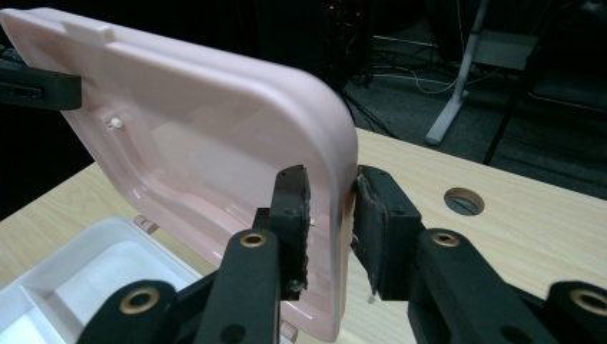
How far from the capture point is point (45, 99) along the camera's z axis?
17.5 cm

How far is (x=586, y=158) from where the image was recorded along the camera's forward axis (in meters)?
1.26

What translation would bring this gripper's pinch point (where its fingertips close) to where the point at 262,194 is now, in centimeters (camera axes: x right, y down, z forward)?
(-3.1, 0.6, 6.3)

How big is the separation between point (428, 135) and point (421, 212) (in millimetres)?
1122

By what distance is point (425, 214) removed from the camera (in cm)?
39.6

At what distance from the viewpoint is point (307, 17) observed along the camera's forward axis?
1435mm

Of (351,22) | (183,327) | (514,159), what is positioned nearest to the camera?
(183,327)

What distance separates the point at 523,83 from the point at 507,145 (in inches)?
16.95

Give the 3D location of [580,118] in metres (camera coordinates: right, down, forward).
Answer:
(1.294, -0.249, 1.441)

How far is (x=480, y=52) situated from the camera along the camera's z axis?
139.1 cm

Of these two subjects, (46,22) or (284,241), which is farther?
(46,22)

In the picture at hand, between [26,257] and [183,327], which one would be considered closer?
[183,327]

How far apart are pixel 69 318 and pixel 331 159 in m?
0.25

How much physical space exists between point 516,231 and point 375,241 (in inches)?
14.74

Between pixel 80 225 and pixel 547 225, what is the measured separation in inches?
23.75

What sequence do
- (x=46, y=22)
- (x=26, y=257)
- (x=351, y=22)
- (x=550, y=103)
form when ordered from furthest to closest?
1. (x=351, y=22)
2. (x=550, y=103)
3. (x=26, y=257)
4. (x=46, y=22)

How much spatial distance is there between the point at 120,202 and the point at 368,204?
18.28 inches

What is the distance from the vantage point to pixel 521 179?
426mm

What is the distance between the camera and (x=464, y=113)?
1.55 m

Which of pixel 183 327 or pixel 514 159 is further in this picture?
pixel 514 159

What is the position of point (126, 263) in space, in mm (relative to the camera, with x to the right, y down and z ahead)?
(-146, 75, 255)

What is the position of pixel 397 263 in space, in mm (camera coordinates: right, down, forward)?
(23, 23, 77)

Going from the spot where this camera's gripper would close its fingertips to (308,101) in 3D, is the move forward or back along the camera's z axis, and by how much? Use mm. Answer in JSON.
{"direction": "back", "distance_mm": 22}

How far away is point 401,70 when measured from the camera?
1.90m

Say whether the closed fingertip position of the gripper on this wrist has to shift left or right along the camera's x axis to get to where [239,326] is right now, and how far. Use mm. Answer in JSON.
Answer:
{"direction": "left", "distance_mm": 19}

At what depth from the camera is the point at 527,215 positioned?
1.258 feet

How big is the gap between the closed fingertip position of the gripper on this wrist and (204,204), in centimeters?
13.6
